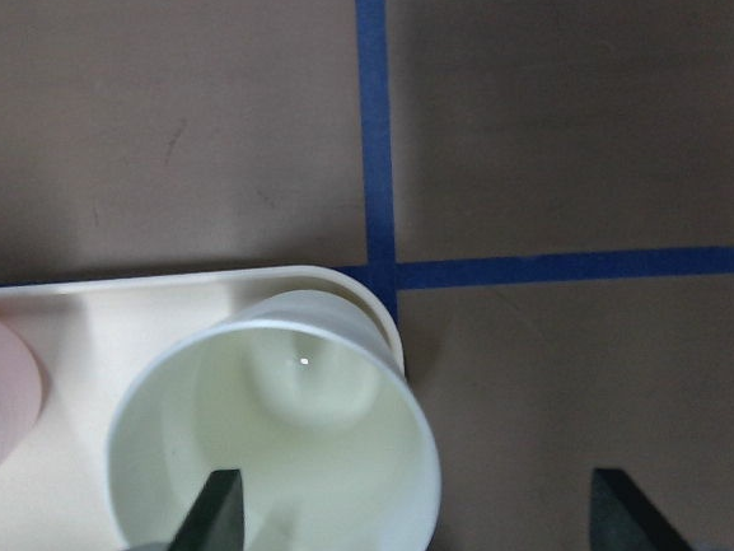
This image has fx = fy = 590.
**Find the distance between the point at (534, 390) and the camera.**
about 218 mm

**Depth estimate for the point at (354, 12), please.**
about 194 mm

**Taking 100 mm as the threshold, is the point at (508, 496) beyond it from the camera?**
yes

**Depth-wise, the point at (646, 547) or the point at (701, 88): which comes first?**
the point at (646, 547)

